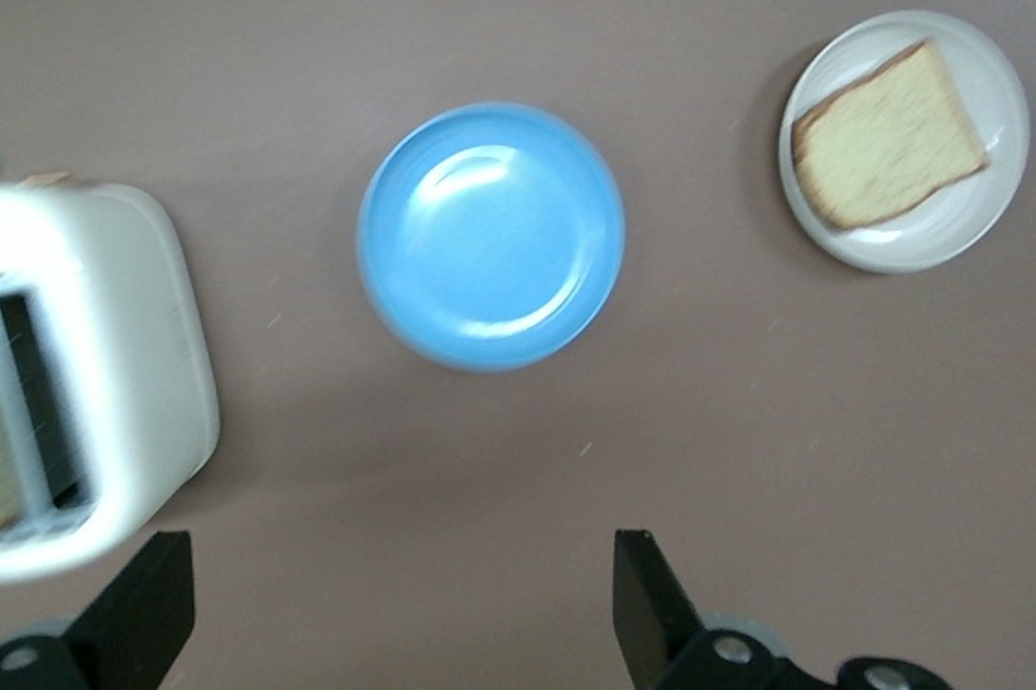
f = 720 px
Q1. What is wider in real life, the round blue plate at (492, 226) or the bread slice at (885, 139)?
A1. The round blue plate

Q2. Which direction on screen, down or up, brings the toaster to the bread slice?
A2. Up

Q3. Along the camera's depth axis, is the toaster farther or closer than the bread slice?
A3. Closer

